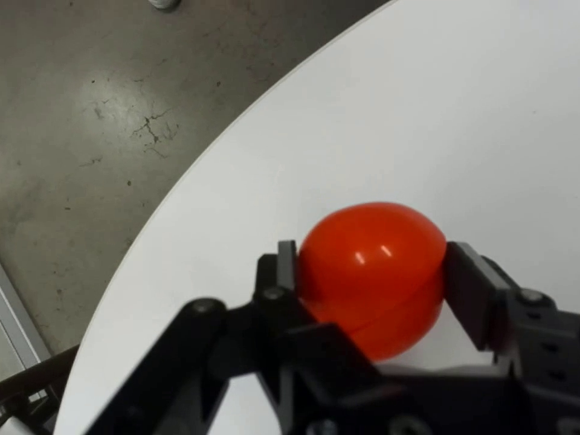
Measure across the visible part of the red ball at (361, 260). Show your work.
Physical span ≈ 5.5 cm
Endpoints: (315, 226), (437, 318)
Span in pixels = √((437 − 315)² + (318 − 226)²) = 153 px
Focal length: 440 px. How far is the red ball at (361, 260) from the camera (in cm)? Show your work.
Depth = focal length × physical span / span in pixels = 440 × 5.5 / 153 = 15.8 cm
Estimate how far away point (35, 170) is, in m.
1.320
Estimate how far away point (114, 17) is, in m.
1.180
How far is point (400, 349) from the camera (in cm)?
15.9
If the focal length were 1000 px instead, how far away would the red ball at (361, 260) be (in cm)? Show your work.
Depth = focal length × physical span / span in pixels = 1000 × 5.5 / 153 = 35.9 cm
